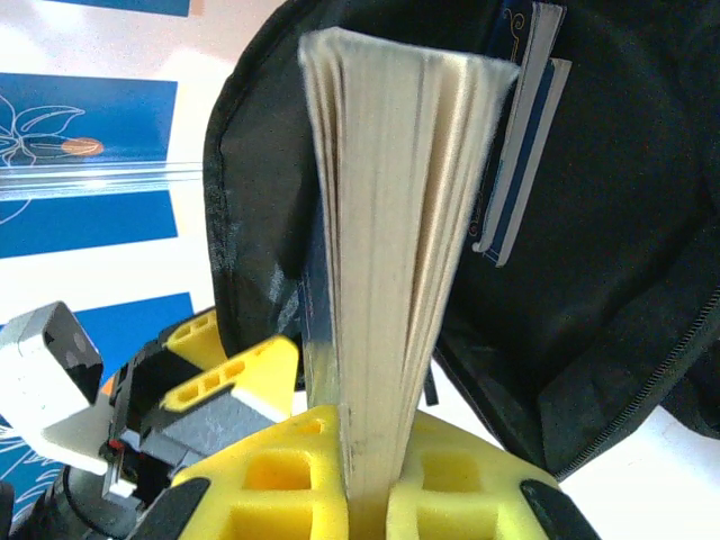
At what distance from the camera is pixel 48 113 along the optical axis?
2.018 feet

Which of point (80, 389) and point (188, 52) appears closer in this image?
point (80, 389)

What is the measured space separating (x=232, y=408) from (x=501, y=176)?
189 mm

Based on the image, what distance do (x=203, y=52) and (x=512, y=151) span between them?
492mm

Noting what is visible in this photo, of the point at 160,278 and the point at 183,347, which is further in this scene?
the point at 160,278

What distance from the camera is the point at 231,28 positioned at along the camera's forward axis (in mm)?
548

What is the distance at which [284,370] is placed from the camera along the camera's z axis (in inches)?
8.29

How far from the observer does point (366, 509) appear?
0.204ft

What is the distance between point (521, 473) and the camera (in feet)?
0.213

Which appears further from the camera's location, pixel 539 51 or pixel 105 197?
pixel 105 197

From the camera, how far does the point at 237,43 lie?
0.575 metres

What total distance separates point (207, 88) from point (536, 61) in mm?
558

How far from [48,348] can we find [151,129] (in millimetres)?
628

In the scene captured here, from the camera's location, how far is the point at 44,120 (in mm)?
629

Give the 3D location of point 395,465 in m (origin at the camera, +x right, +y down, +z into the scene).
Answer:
(0.005, 0.028, 0.062)

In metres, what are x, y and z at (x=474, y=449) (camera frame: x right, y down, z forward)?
(0.019, 0.029, 0.071)

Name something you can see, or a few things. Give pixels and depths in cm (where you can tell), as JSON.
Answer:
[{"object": "blue book", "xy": [388, 225], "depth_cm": 5.1}, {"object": "student bag", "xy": [630, 225]}]

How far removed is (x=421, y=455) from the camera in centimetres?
7.1
